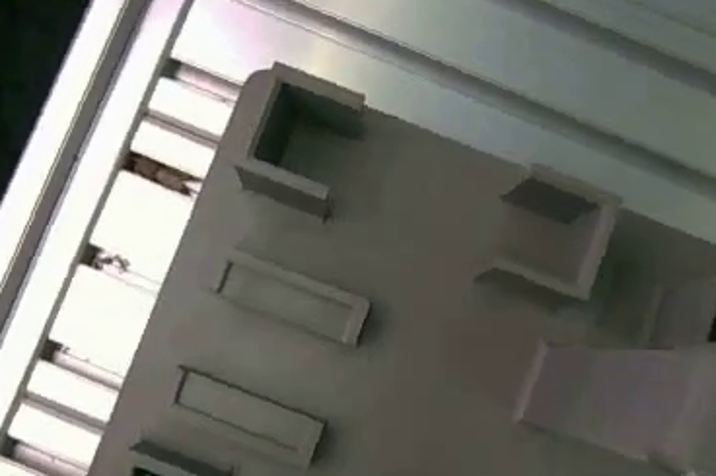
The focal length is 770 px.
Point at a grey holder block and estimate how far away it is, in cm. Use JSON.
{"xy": [559, 220], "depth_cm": 29.2}
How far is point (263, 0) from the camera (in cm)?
30.7
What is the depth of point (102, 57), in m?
0.301
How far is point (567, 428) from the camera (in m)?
0.237
